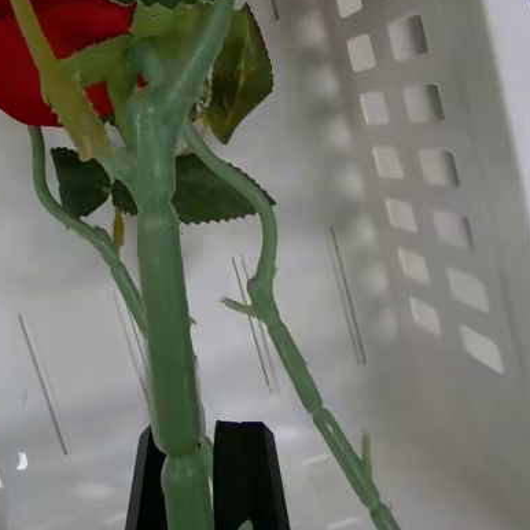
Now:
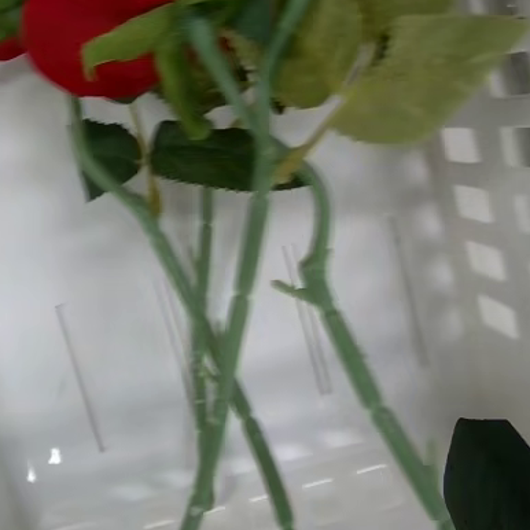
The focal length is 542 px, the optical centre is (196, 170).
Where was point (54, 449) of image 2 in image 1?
[21, 455]
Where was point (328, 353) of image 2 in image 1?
[276, 354]
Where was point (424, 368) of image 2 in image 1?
[363, 365]
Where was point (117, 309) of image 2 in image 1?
[77, 320]
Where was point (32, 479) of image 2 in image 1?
[0, 486]
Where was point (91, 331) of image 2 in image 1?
[53, 341]
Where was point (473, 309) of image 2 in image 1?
[405, 310]
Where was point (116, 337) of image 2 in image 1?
[76, 346]
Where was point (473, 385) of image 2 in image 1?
[407, 379]
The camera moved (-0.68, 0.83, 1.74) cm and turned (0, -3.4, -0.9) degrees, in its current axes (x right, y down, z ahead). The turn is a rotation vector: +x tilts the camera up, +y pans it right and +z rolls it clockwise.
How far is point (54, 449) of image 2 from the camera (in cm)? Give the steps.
Match in image 1: (21, 455)
Lens distortion: small
Without the rotation = (21, 455) rotated by (0, 3.4, 0.9) degrees = (52, 448)
Shift in x = 52 - 54 = -2 px, too small to triangulate
Estimated depth: about 25.1 cm
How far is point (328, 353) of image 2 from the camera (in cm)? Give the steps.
Match in image 1: (276, 354)
Lens distortion: small
Without the rotation = (276, 354) rotated by (0, 3.4, 0.9) degrees = (306, 357)
Shift in x = 306 - 328 = -22 px
Pixels from centre = 306 - 196 = 110 px
Depth = (focal length * move right - pixels from centre * move ahead) / shift = (542 * (-0.68) - 110 * 1.74) / (-22) = (-368.56 - 191.4) / (-22) = -559.96 / (-22) = 25.5 cm
